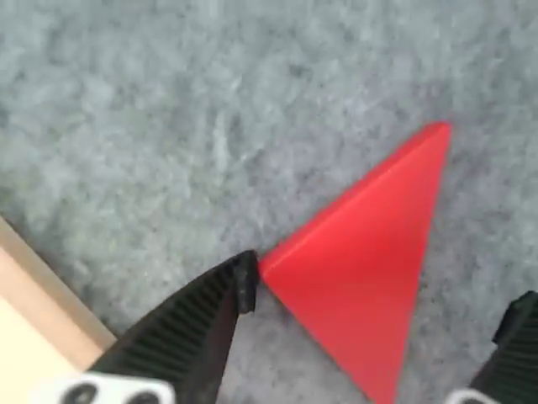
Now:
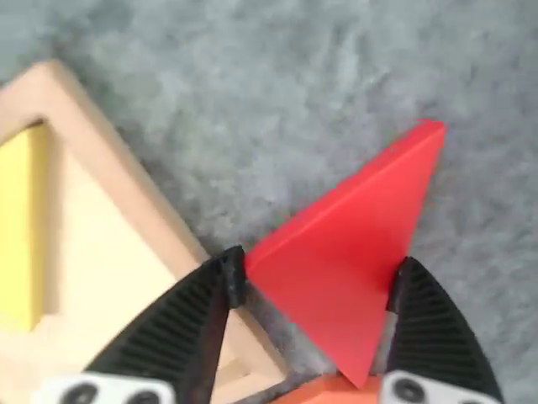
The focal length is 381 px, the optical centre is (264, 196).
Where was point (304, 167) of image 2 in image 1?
[198, 243]
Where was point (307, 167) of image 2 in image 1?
[201, 243]
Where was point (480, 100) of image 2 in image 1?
[352, 168]
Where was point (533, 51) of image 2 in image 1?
[392, 122]
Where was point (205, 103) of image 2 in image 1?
[89, 190]
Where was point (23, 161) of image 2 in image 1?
out of view
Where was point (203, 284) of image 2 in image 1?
on the gripper
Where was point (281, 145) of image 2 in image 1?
[171, 223]
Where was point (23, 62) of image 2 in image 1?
out of view
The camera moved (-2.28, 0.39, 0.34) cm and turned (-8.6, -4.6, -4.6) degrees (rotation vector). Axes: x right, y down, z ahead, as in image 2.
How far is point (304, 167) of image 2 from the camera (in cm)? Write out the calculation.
Match in image 1: (198, 243)
Lens distortion: small
With the camera's turn undone = (198, 243) rotated by (8.6, 4.6, 4.6) degrees = (228, 181)
Disparity in x = 228 - 304 = -76 px
Pixels from centre = 228 - 264 = -36 px
Depth = (focal length * move right - pixels from centre * move ahead) / disparity = (381 * (-2.28) - (-36) * 0.34) / (-76) = (-868.68 - (-12.24)) / (-76) = -856.44 / (-76) = 11.3 cm
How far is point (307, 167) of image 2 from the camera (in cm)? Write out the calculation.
Match in image 1: (201, 243)
Lens distortion: small
With the camera's turn undone = (201, 243) rotated by (8.6, 4.6, 4.6) degrees = (231, 182)
Disparity in x = 231 - 307 = -76 px
Pixels from centre = 231 - 264 = -33 px
Depth = (focal length * move right - pixels from centre * move ahead) / disparity = (381 * (-2.28) - (-33) * 0.34) / (-76) = (-868.68 - (-11.22)) / (-76) = -857.46 / (-76) = 11.3 cm
